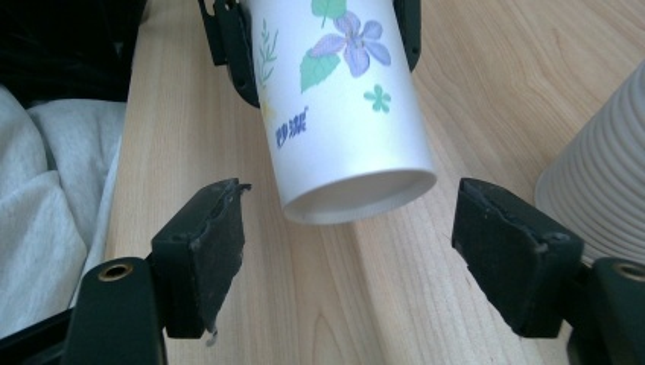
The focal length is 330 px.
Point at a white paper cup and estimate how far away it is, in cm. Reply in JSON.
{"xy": [343, 117], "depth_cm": 10.0}
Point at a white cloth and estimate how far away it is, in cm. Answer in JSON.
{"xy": [60, 136], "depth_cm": 26.5}
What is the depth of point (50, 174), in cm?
23.5
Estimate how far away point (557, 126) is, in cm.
21.7
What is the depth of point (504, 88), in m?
0.238
